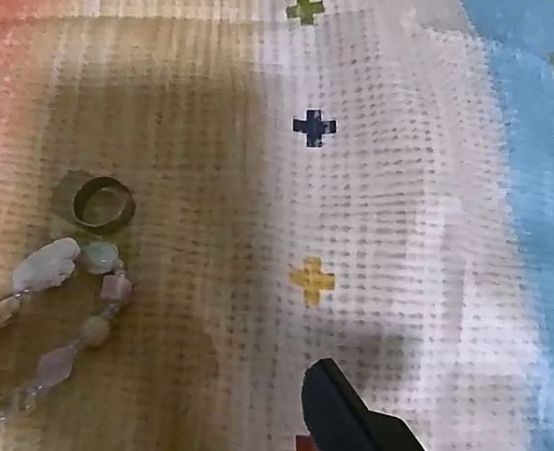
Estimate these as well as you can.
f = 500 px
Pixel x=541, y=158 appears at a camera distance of 0.191 meters.
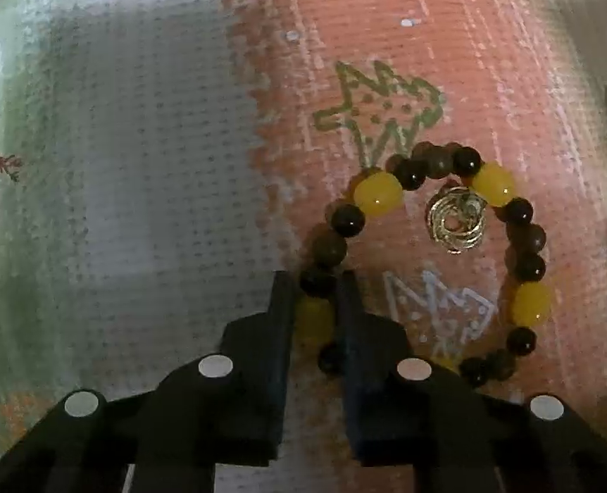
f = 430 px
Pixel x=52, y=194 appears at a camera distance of 0.122 meters.
